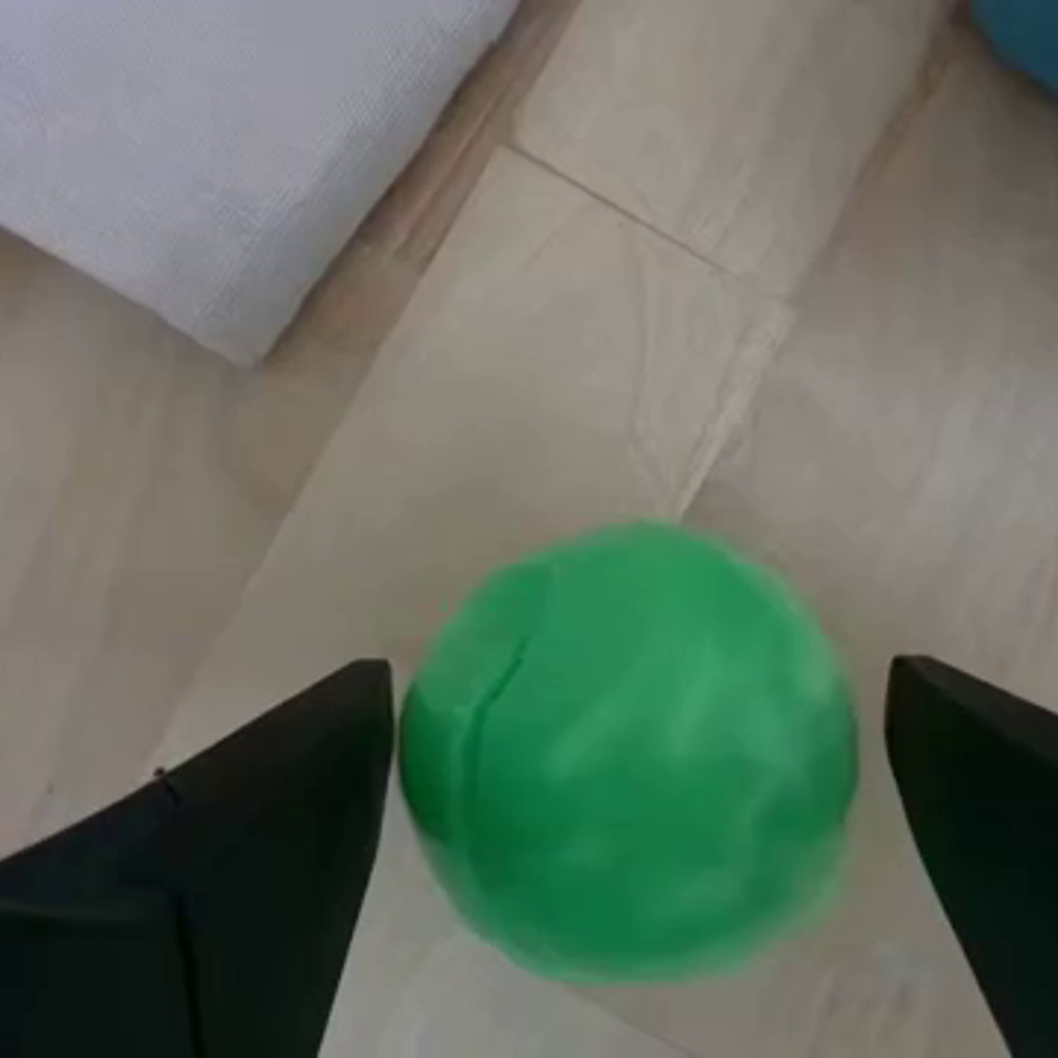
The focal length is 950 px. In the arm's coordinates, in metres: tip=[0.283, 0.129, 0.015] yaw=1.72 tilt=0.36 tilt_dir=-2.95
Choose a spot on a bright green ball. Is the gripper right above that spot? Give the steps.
Bright green ball: at (627, 750)
Going straight down, the gripper lands at: (635, 692)
Gap right in the image ~ -0.003 m
Gap up in the image ~ -0.001 m
Image right, in the arm's axes = (cos(yaw), sin(yaw)) = (cos(1.72), sin(1.72)) = (-0.149, 0.989)
Image up, in the arm's axes = (-sin(yaw), cos(yaw)) = (-0.989, -0.149)
Move = gap right * image right + gap up * image up = -0.003 * (-0.149, 0.989) + (-0.001) * (-0.989, -0.149) = (0.001, -0.003) m
Goal = tip + move = (0.283, 0.129) + (0.001, -0.003) = (0.284, 0.126) m
Distance to move = sqrt(0.001**2 + (-0.003)**2) = 0.003 m
Lined up (within 0.02 m)? 0.003 < 0.02, so yes
